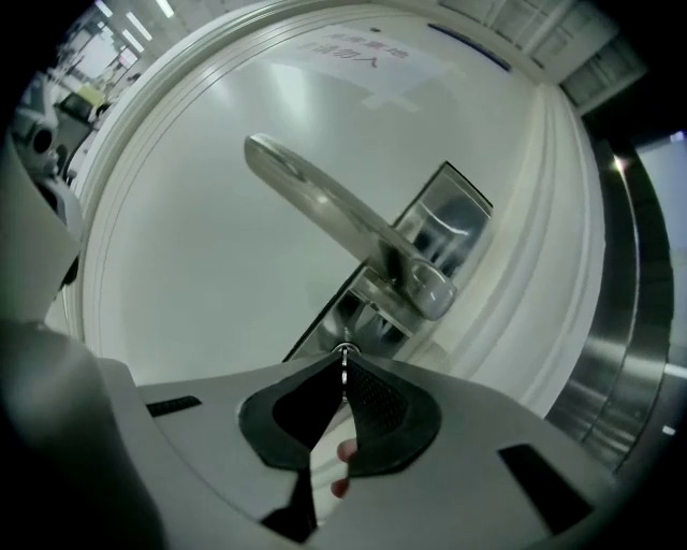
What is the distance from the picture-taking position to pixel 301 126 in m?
0.134

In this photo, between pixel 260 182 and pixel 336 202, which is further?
pixel 260 182

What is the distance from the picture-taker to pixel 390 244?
0.063 m

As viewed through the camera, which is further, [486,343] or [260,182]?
[260,182]

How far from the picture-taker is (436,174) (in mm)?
129

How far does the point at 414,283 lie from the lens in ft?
0.214

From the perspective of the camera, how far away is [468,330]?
10.0 centimetres

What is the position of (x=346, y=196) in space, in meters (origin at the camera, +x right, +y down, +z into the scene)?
(0.000, -0.033, 0.064)

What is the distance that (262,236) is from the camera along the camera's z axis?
0.440ft

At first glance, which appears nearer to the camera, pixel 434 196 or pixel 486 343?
pixel 486 343

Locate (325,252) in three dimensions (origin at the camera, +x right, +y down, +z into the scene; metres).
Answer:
(-0.016, -0.017, 0.133)

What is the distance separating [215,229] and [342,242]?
0.147m

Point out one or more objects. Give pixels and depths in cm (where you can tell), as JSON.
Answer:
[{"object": "thin key", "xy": [344, 365]}, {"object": "handle", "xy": [322, 198], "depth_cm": 6.4}]

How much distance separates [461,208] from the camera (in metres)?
0.124

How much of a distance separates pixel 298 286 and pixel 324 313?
0.102ft

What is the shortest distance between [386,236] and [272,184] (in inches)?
2.51

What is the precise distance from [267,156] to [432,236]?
129 millimetres

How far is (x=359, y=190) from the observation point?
13.3 centimetres
